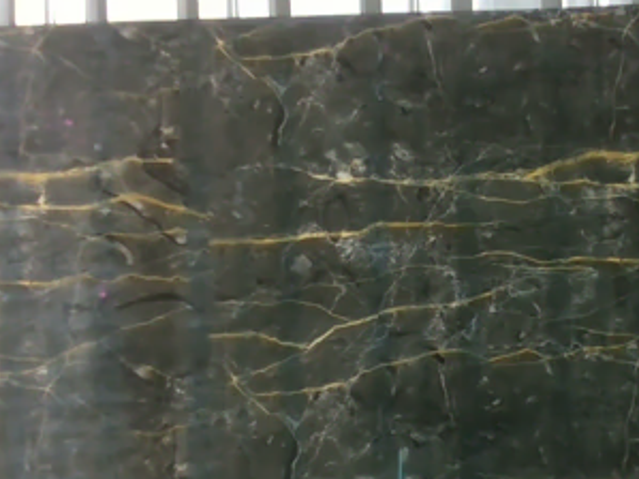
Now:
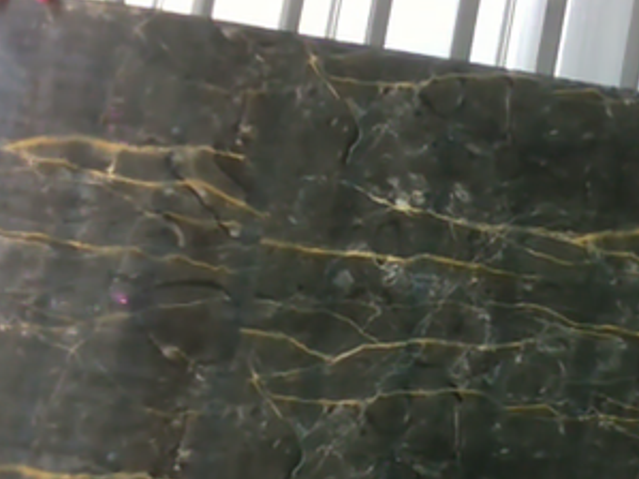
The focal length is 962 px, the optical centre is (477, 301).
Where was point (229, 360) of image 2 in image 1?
[205, 368]
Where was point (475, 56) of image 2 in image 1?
[387, 6]
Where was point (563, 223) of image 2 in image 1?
[510, 162]
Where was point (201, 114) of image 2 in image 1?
[120, 124]
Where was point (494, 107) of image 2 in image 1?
[417, 56]
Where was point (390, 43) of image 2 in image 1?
[296, 10]
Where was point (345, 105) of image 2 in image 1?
[264, 85]
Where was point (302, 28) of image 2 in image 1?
[202, 13]
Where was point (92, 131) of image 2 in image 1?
[14, 165]
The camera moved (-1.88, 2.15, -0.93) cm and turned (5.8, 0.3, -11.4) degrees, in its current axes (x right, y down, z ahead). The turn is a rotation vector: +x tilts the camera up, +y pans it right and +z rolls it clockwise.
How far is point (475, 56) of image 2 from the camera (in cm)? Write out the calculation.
In image 1: (387, 6)
Lens distortion: small
With the camera's turn undone = (387, 6) rotated by (-5.8, -0.3, 11.4) degrees = (433, 97)
Shift in x = 433 - 475 = -42 px
Pixels from centre = 433 - 477 = -44 px
Depth = (focal length * move right - pixels from centre * move ahead) / shift = (962 * (-1.88) - (-44) * (-0.93)) / (-42) = (-1808.56 - 40.92) / (-42) = -1849.48 / (-42) = 44.0 cm
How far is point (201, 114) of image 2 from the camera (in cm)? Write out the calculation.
In image 1: (120, 124)
Lens distortion: small
With the camera's turn undone = (120, 124) rotated by (-5.8, -0.3, 11.4) degrees = (152, 156)
Shift in x = 152 - 201 = -49 px
Pixels from centre = 152 - 477 = -325 px
Depth = (focal length * move right - pixels from centre * move ahead) / shift = (962 * (-1.88) - (-325) * (-0.93)) / (-49) = (-1808.56 - 302.25) / (-49) = -2110.81 / (-49) = 43.1 cm
